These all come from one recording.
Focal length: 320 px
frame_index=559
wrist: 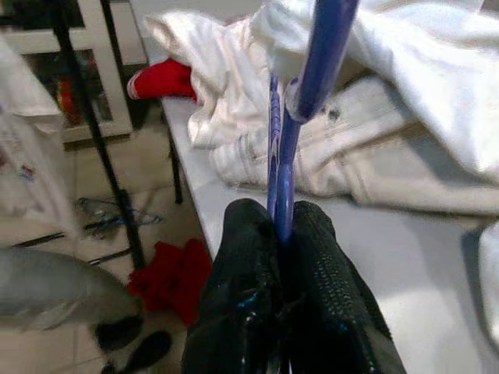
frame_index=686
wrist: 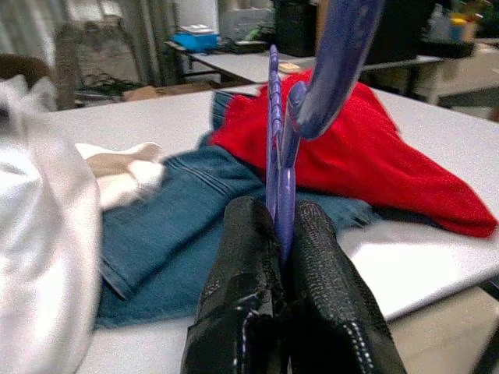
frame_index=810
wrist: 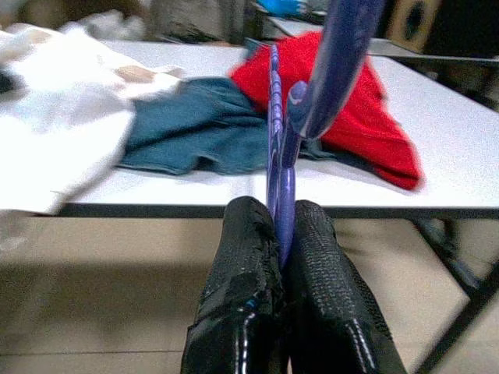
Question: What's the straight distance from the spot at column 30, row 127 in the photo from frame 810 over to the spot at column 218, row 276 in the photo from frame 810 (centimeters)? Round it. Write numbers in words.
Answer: twenty-nine centimetres

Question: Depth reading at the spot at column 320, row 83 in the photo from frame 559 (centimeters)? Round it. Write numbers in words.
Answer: six centimetres

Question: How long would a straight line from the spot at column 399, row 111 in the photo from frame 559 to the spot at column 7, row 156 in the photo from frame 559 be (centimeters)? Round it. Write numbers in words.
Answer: sixty-eight centimetres

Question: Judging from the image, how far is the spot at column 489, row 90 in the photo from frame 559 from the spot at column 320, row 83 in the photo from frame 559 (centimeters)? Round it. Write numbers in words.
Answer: nineteen centimetres

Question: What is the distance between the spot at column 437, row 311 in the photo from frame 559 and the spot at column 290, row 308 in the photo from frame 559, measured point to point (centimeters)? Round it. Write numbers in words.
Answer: twenty-two centimetres

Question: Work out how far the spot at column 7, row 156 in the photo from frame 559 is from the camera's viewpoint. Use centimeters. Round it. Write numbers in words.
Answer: sixty centimetres

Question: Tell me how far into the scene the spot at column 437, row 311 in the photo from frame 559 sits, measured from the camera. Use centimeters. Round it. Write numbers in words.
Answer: twenty-three centimetres

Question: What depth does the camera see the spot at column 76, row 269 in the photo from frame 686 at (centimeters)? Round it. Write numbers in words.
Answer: twenty-one centimetres

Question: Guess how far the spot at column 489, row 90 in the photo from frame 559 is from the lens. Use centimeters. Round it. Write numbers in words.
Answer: nineteen centimetres

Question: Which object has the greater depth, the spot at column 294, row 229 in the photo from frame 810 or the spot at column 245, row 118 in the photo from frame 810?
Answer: the spot at column 245, row 118 in the photo from frame 810

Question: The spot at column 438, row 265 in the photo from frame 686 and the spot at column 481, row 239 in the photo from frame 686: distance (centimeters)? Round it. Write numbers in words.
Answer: six centimetres

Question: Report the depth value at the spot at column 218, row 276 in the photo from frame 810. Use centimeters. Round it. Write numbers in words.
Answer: six centimetres

